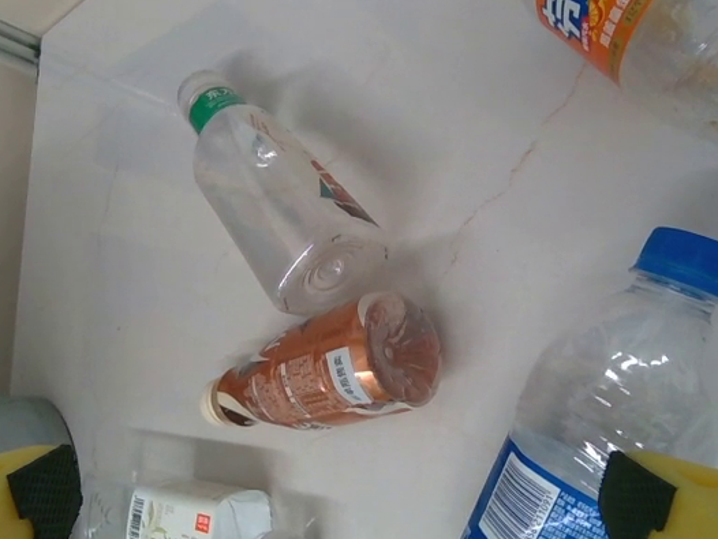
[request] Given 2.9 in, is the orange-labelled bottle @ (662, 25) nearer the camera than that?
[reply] no
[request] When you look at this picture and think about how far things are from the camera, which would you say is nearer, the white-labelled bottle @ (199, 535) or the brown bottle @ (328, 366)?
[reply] The brown bottle, it seems.
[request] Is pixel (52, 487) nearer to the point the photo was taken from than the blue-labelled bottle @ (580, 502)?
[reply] yes
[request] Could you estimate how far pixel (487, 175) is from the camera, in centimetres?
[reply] The depth is 27.5 cm.
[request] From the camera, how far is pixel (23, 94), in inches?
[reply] Around 28.0 in.
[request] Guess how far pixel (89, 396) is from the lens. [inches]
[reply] The camera is 18.7 in from pixel (89, 396).
